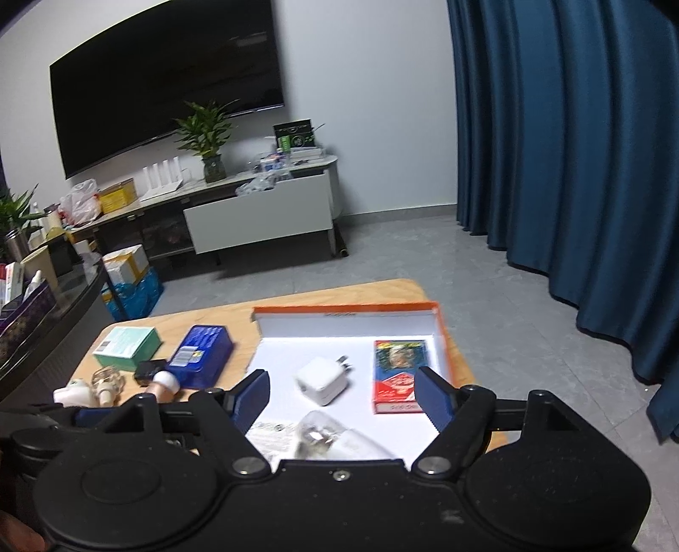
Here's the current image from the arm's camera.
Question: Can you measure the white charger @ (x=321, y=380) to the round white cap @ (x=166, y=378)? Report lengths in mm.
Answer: I get 183 mm.

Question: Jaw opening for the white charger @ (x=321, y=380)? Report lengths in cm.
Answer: I'd put it at 5.9 cm.

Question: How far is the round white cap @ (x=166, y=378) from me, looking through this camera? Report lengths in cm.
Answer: Close to 31.4 cm.

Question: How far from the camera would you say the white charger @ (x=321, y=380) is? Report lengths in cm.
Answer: Close to 29.5 cm.

